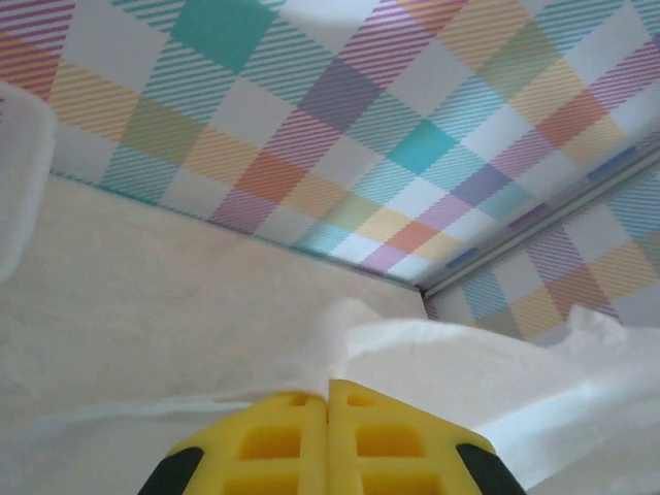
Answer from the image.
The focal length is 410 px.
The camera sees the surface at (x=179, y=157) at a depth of 23.0 inches.
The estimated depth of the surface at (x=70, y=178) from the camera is 22.3 inches.
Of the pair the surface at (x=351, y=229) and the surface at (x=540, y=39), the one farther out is the surface at (x=351, y=229).
